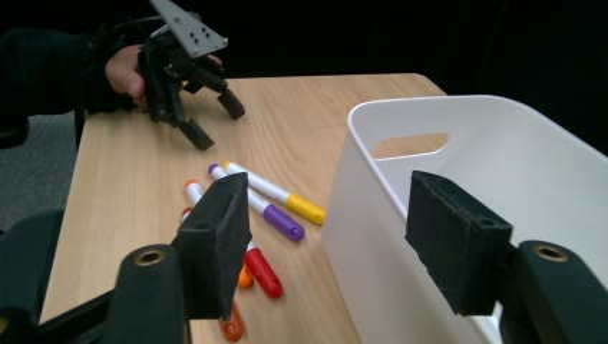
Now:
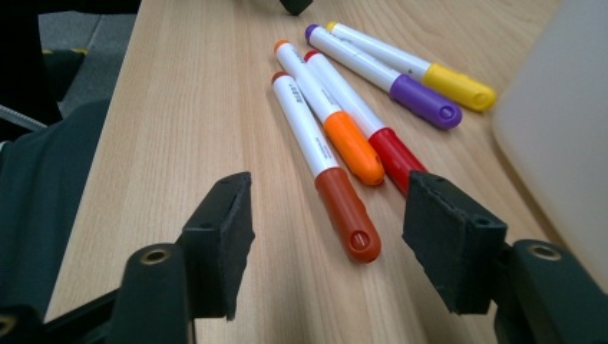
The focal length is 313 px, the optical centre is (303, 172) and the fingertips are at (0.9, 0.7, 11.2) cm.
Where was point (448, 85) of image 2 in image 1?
[300, 208]
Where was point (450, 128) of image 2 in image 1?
[300, 239]
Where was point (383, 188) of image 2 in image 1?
[253, 288]
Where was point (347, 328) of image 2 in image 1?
out of view
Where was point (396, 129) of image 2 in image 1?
[264, 245]
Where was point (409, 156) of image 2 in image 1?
[267, 268]
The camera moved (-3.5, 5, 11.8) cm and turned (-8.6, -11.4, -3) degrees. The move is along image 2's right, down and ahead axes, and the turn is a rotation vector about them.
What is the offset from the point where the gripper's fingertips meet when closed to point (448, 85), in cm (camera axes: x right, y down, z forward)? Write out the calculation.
In image 1: (300, 208)
Lens distortion: small
Corrected for the turn = (300, 208) rotated by (8.6, 11.4, 3) degrees = (362, 162)
Disparity in x = 362 - 448 = -86 px
Pixels from centre = 362 - 303 = 59 px
Depth = (focal length * move right - pixels from centre * move ahead) / disparity = (313 * (-3.5) - 59 * 11.8) / (-86) = (-1095.5 - 696.2) / (-86) = -1791.7 / (-86) = 20.8 cm
Right of the camera = (x - centre x) * depth / focal length = (448 - 303) * 20.8 / 313 = 9.6 cm
Down from the camera = (y - centre y) * depth / focal length = (85 - 172) * 20.8 / 313 = -5.8 cm
Offset = (right, down, depth) - fingertips = (9.6, -5.8, 20.8) - (0.9, 0.7, 11.2) = (8.7, -6.5, 9.6) cm
Between the fingers? no
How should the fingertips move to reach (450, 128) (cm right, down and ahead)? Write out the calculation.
In image 1: (300, 239)
Lens distortion: small
Corrected for the turn = (300, 239) rotated by (8.6, 11.4, 3) degrees = (360, 193)
Disparity in x = 360 - 450 = -90 px
Pixels from centre = 360 - 303 = 57 px
Depth = (focal length * move right - pixels from centre * move ahead) / disparity = (313 * (-3.5) - 57 * 11.8) / (-90) = (-1095.5 - 672.6) / (-90) = -1768.1 / (-90) = 19.6 cm
Right of the camera = (x - centre x) * depth / focal length = (450 - 303) * 19.6 / 313 = 9.2 cm
Down from the camera = (y - centre y) * depth / focal length = (128 - 172) * 19.6 / 313 = -2.8 cm
Offset = (right, down, depth) - fingertips = (9.2, -2.8, 19.6) - (0.9, 0.7, 11.2) = (8.3, -3.5, 8.4) cm
Between the fingers? no
